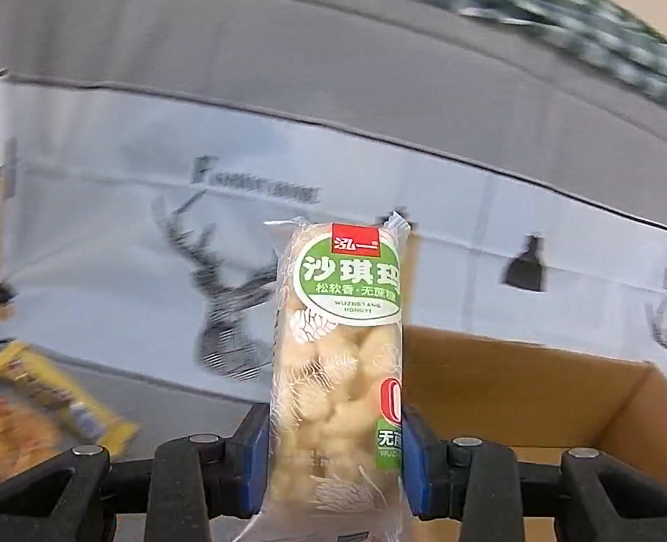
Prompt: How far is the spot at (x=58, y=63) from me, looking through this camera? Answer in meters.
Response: That's 0.455 meters.

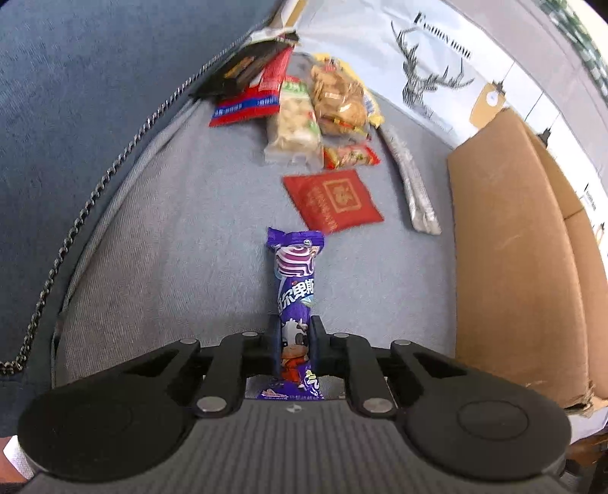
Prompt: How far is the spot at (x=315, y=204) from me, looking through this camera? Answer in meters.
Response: That's 0.214 meters.

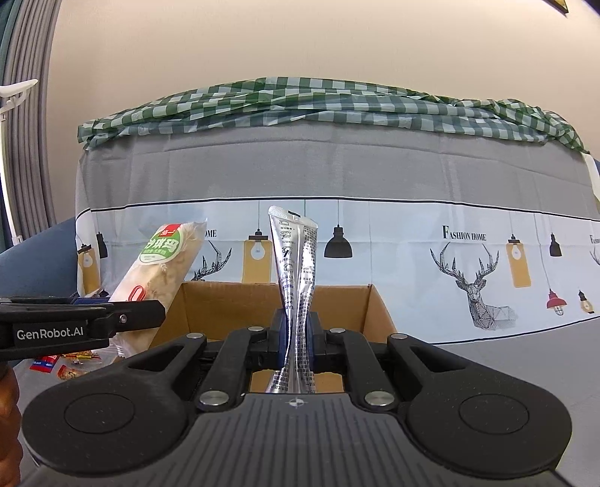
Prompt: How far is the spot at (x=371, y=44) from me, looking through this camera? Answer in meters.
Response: That's 0.623 meters.

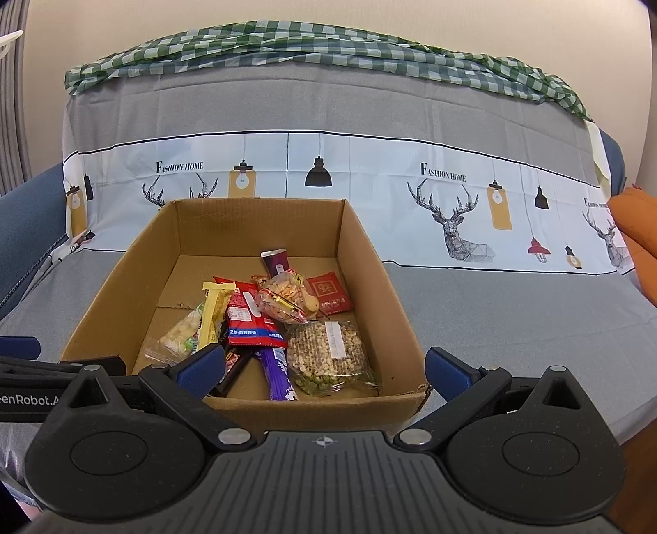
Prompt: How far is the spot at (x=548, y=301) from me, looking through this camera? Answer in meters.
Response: That's 0.488 meters.

